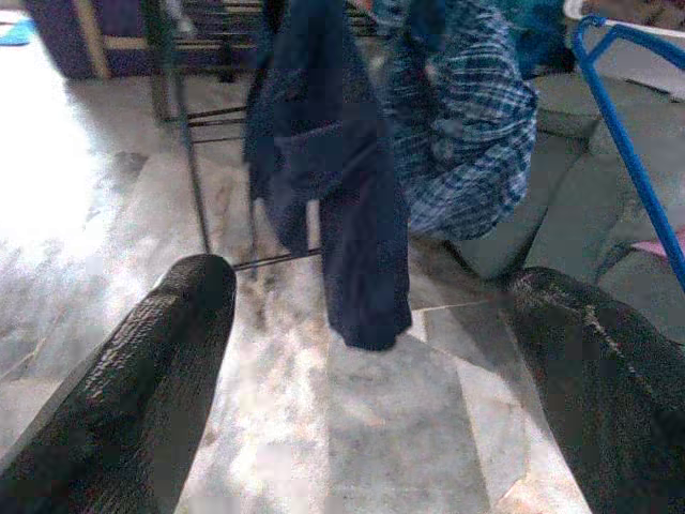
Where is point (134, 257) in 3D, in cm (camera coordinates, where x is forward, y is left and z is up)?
(107.7, 52.5, -0.4)

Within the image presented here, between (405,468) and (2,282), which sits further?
(2,282)

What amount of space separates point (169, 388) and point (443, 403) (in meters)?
0.927

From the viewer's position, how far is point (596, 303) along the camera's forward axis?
0.073m

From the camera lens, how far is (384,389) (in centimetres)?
91.3

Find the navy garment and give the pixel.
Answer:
(331, 161)

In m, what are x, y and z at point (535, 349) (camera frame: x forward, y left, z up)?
(0.089, -0.039, -0.019)

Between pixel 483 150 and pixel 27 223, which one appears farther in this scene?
pixel 27 223

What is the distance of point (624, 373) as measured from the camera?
0.064m

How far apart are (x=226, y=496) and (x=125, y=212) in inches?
31.86

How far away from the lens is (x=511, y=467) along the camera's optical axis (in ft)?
2.754

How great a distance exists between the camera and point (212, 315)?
83 mm

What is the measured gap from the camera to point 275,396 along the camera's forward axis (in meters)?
0.862

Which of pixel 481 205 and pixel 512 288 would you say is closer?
pixel 512 288

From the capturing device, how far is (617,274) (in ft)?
2.581

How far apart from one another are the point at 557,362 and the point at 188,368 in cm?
6.6

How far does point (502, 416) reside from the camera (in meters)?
0.916

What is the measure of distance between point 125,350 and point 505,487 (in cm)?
91.9
